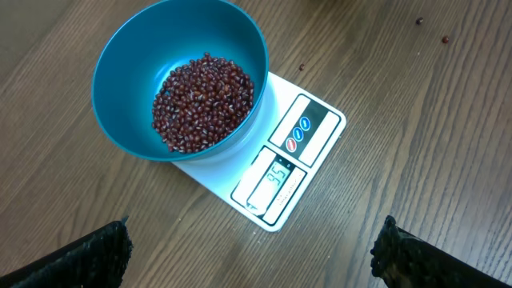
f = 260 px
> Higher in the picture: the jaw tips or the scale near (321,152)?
the scale near (321,152)
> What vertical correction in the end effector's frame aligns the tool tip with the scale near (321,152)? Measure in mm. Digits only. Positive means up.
-58
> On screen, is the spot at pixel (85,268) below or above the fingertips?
below
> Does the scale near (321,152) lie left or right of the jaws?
right
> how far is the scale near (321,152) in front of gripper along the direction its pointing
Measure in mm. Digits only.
177
